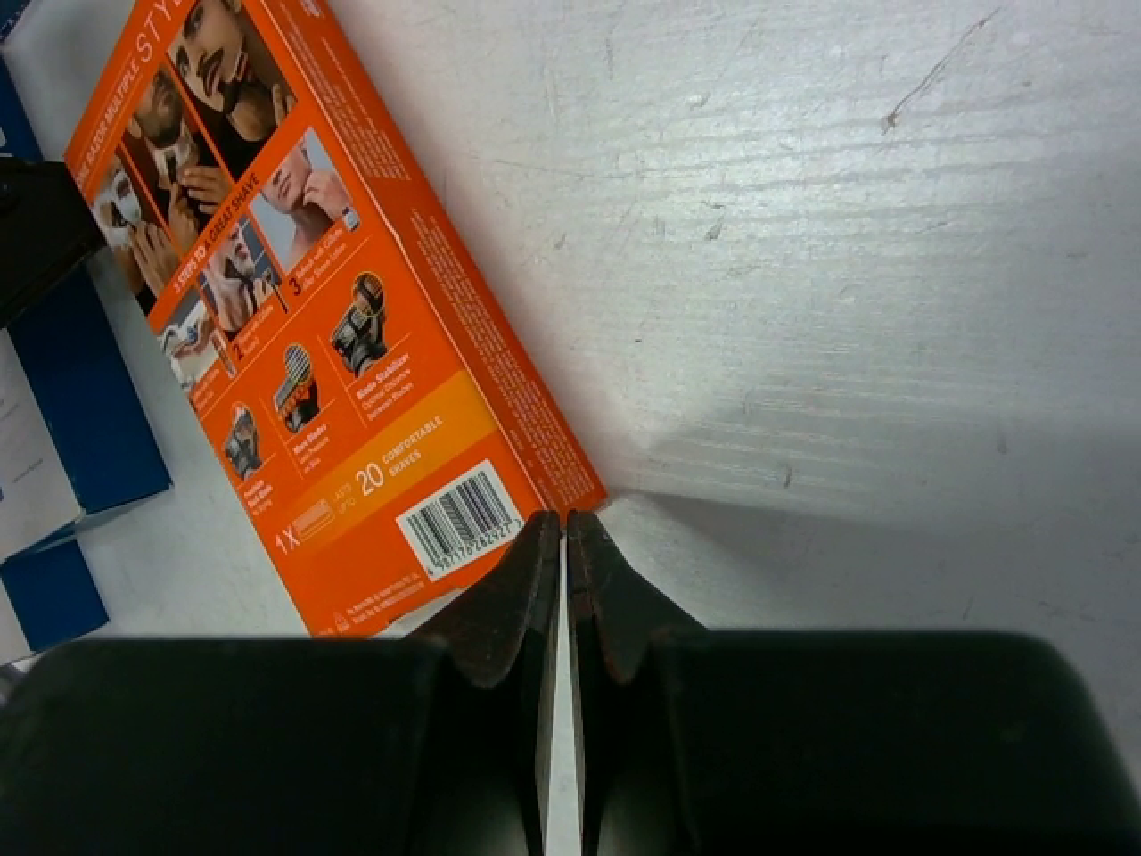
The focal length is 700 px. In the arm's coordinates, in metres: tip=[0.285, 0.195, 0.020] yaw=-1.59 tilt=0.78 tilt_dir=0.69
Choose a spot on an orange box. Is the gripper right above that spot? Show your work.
Orange box: at (389, 436)
Where the gripper would land: (589, 491)
Error right in the picture ≈ -0.044 m
Error up in the picture ≈ 0.009 m
Picture right, in the arm's axes = (cos(yaw), sin(yaw)) = (cos(-1.59), sin(-1.59)) = (-0.019, -1.000)
Picture up, in the arm's axes = (-sin(yaw), cos(yaw)) = (1.000, -0.019)
Move = error right × picture right + error up × picture up = -0.044 × (-0.019, -1.000) + 0.009 × (1.000, -0.019) = (0.010, 0.044) m
Target = tip + move = (0.285, 0.195) + (0.010, 0.044) = (0.295, 0.239) m
Length of the move = √(0.010² + 0.044²) = 0.045 m
Lined up (within 0.02 m)? 0.045 ≥ 0.02, so no
